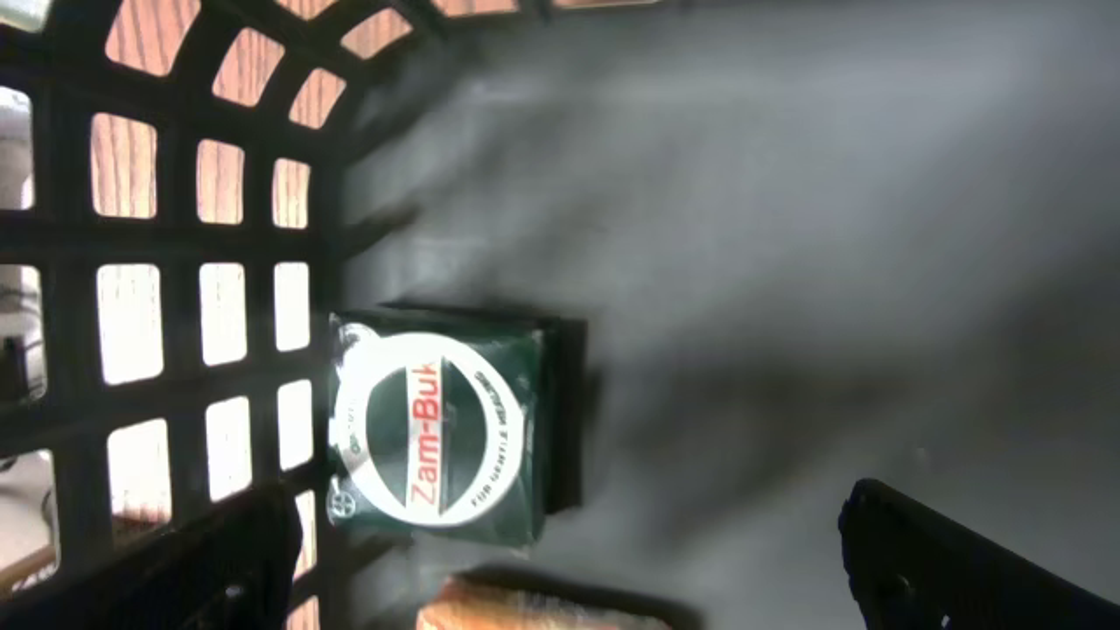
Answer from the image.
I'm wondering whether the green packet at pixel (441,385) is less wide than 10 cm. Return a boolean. true
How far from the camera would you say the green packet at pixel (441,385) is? 15.7 cm
